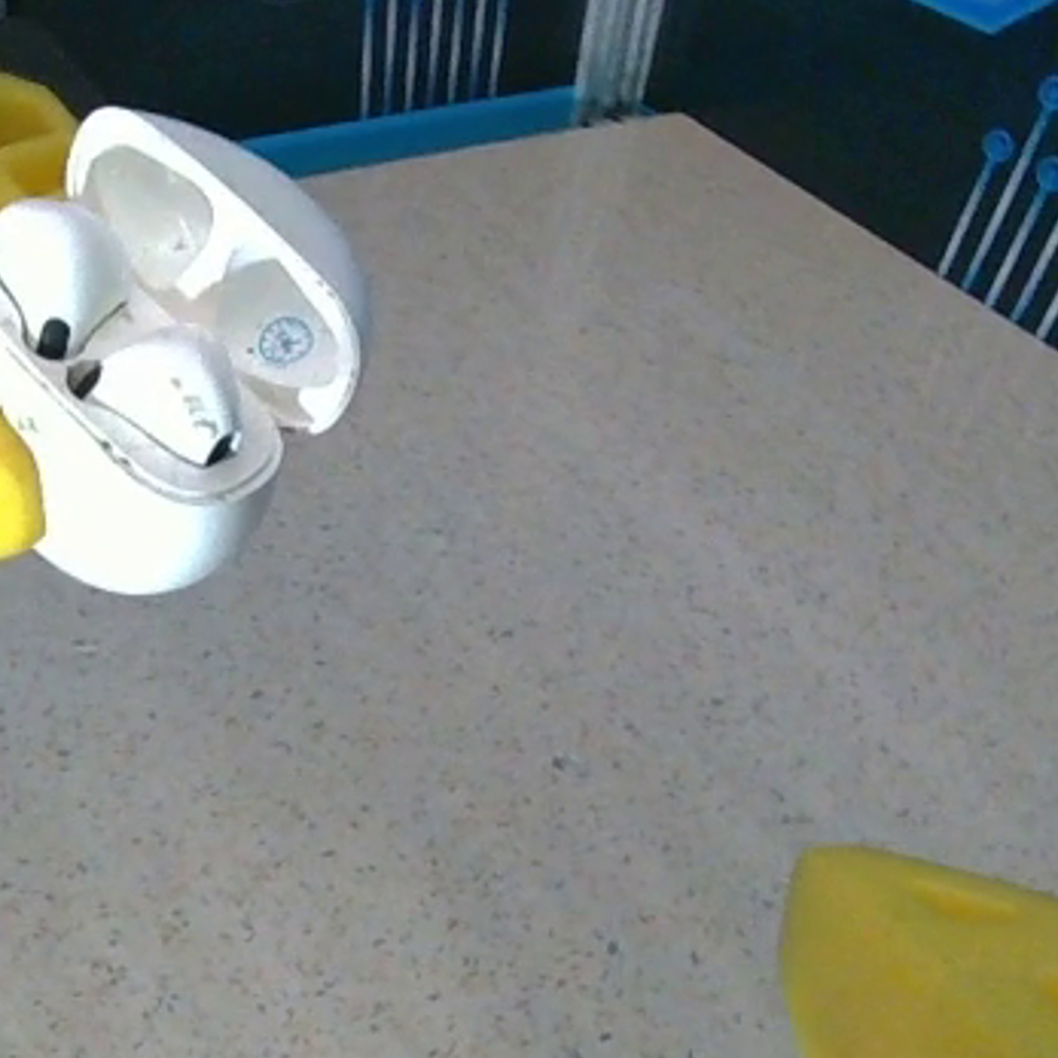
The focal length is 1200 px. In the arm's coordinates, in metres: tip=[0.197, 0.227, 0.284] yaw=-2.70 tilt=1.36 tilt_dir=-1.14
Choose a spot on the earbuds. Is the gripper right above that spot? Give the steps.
Earbuds: pixel (163, 394)
Going straight down, the gripper lands: below the image
Gap right in the image ≈ -0.023 m
Gap up in the image ≈ 0.052 m
Image right, in the arm's axes = (cos(yaw), sin(yaw)) = (cos(-2.70), sin(-2.70)) = (-0.904, -0.427)
Image up, in the arm's axes = (-sin(yaw), cos(yaw)) = (0.427, -0.904)
Move = gap right · image right + gap up · image up = -0.023 · (-0.904, -0.427) + 0.052 · (0.427, -0.904) = (0.043, -0.037) m
Goal = tip + move = (0.197, 0.227) + (0.043, -0.037) = (0.240, 0.190) m
Length of the move = √(0.043² + (-0.037)²) = 0.057 m
Lined up (within 0.02 m)? 0.057 ≥ 0.02, so no
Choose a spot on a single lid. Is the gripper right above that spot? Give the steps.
Single lid: pixel (266, 303)
Going straight down, the gripper lands: below the image
Gap right in the image ≈ -0.012 m
Gap up in the image ≈ 0.065 m
Image right, in the arm's axes = (cos(yaw), sin(yaw)) = (cos(-2.70), sin(-2.70)) = (-0.904, -0.427)
Image up, in the arm's axes = (-sin(yaw), cos(yaw)) = (0.427, -0.904)
Move = gap right · image right + gap up · image up = -0.012 · (-0.904, -0.427) + 0.065 · (0.427, -0.904) = (0.039, -0.054) m
Goal = tip + move = (0.197, 0.227) + (0.039, -0.054) = (0.236, 0.173) m
Length of the move = √(0.039² + (-0.054)²) = 0.067 m
Lined up (within 0.02 m)? 0.067 ≥ 0.02, so no
